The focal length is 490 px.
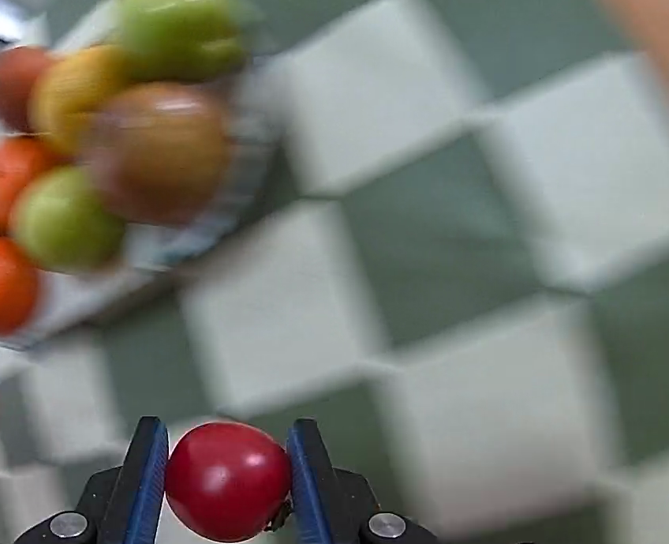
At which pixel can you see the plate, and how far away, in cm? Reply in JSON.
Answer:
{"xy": [245, 182], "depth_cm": 19.7}

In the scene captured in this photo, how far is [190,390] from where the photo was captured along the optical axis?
22.9cm

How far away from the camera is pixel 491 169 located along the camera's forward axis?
0.183 meters

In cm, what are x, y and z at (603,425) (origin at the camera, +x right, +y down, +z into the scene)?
(10.4, 5.3, 15.7)

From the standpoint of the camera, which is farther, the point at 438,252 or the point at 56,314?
the point at 56,314

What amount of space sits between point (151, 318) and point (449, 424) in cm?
15.9

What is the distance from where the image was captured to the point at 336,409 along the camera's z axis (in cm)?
19.9

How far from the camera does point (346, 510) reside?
0.268 ft

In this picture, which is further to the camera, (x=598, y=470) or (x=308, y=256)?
(x=308, y=256)

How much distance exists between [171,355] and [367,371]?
10.4 centimetres

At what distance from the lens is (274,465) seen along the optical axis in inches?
4.13

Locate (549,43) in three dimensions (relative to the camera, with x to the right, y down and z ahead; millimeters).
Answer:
(95, -95, 174)

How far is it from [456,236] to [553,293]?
44 millimetres

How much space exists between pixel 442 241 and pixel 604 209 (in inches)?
2.66

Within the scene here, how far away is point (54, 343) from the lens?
276mm

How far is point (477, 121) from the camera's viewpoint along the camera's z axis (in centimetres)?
18.6

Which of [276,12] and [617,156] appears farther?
[276,12]

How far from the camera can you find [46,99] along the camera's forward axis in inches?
7.82
